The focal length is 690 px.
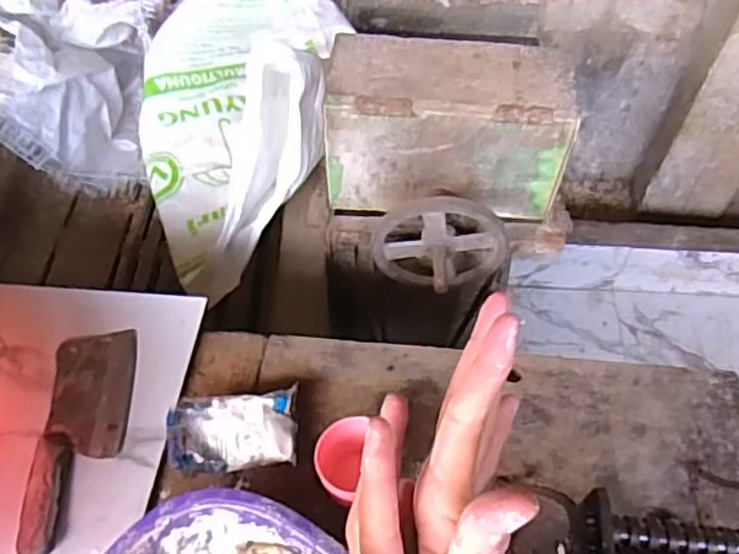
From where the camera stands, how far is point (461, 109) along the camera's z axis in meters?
0.94

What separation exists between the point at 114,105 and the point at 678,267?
1.42 m

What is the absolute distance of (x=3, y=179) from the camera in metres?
1.42

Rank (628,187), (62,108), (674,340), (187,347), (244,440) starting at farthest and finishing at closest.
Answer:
(628,187) > (674,340) > (62,108) > (187,347) > (244,440)

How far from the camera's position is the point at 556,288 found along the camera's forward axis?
6.007 feet

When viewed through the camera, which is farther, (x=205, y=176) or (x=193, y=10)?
(x=193, y=10)

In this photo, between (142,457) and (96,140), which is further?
(96,140)

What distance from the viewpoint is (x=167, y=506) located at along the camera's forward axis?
61.3 cm

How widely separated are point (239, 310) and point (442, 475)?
1.06m

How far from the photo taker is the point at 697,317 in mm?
1812

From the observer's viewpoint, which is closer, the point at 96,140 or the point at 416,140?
the point at 416,140

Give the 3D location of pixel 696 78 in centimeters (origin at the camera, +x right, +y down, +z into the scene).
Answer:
(81.6, -49.6, 168.5)

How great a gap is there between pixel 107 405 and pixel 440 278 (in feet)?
1.56

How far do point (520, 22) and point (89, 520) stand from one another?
1.46m

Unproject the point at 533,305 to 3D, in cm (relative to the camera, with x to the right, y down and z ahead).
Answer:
(43.9, 7.6, 181.9)

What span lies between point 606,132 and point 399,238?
3.823ft

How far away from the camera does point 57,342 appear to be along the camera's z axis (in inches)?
31.53

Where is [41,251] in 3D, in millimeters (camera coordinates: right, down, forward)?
(-625, -48, 1370)

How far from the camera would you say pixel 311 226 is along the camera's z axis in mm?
1139

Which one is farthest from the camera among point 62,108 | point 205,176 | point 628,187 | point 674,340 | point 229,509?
point 628,187

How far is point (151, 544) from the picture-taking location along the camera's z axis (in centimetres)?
61.0

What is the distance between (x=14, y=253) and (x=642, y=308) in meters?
1.48

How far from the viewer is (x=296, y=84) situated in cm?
106.7
